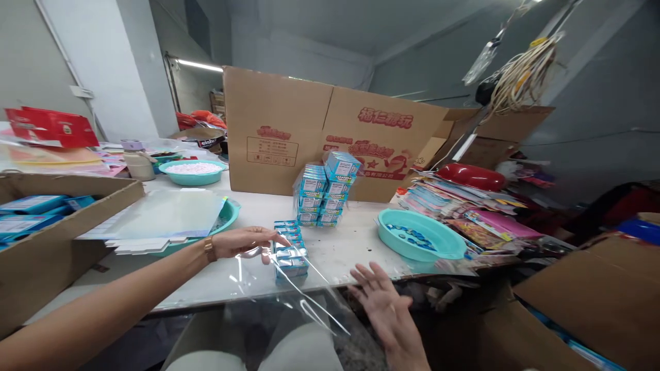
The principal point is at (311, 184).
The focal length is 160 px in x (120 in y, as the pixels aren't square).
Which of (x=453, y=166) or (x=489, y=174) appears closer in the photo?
(x=489, y=174)

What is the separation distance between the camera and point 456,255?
506 millimetres

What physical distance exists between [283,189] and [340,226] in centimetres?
39.7

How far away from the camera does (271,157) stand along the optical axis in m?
0.802

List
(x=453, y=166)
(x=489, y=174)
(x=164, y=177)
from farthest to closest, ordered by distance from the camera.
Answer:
(x=164, y=177) → (x=453, y=166) → (x=489, y=174)

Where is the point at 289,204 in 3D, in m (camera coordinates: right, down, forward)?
(-0.115, 0.134, 0.825)

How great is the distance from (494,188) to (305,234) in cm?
92.3

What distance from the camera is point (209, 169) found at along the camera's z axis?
100.7 cm

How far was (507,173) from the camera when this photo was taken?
205.7 cm

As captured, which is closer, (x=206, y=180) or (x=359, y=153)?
(x=359, y=153)

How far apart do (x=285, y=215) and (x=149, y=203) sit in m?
0.493

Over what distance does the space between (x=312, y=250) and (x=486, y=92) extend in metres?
1.268

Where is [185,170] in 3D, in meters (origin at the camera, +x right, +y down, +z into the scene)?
(-0.765, -0.121, 0.973)

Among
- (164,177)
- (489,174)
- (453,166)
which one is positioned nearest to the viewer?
(489,174)

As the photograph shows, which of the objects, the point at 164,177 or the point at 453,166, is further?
the point at 164,177

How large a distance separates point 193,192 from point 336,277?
2.107 feet

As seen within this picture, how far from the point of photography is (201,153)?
159.0 cm

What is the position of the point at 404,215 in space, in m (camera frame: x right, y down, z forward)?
(0.431, 0.188, 0.746)

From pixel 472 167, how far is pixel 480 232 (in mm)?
396

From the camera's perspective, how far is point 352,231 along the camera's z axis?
2.318 feet

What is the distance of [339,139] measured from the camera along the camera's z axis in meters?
0.768

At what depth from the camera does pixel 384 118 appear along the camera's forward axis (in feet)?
2.358

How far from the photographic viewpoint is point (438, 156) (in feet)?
3.891
